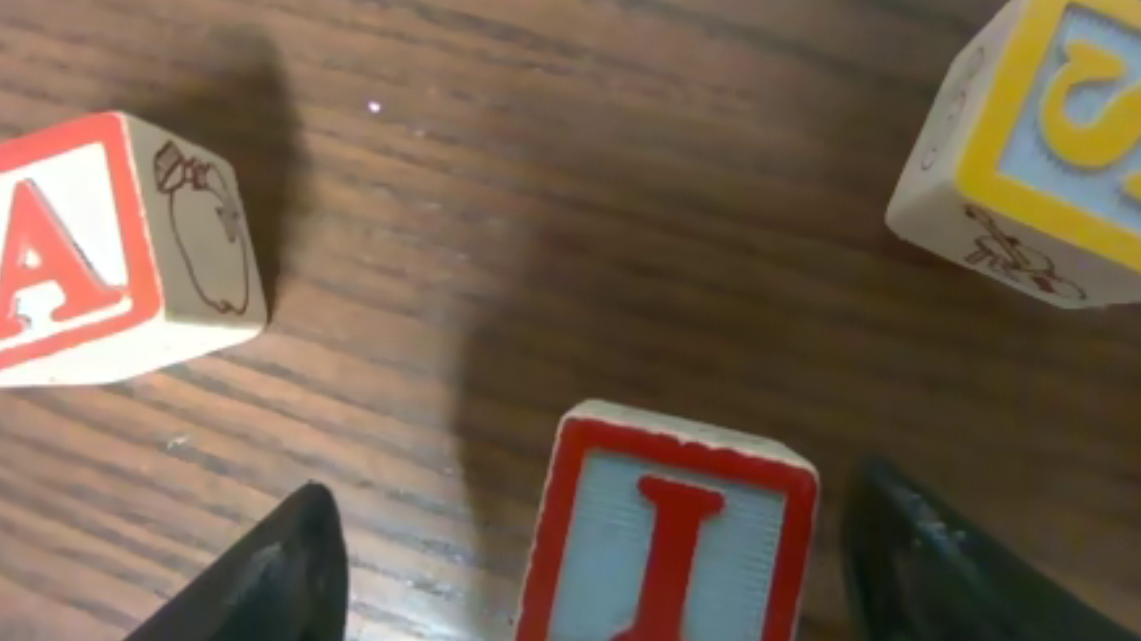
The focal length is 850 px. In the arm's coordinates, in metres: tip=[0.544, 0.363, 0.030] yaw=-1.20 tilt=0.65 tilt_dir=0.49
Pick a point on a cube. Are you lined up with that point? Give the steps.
Cube: pixel (37, 249)
Spot straight below the gripper: (565, 545)
Offset right in the picture ≈ -0.067 m
Offset up in the picture ≈ 0.035 m
Picture right, in the arm's axes = (cos(yaw), sin(yaw)) = (cos(-1.20), sin(-1.20)) = (0.362, -0.932)
Picture up, in the arm's axes = (-sin(yaw), cos(yaw)) = (0.932, 0.362)
Move = offset right × picture right + offset up × picture up = -0.067 × (0.362, -0.932) + 0.035 × (0.932, 0.362) = (0.008, 0.075) m
Goal = tip + move = (0.544, 0.363) + (0.008, 0.075) = (0.552, 0.438) m
Distance to move = √(0.008² + 0.075²) = 0.075 m
Lined up (within 0.02 m)? 0.075 ≥ 0.02, so no
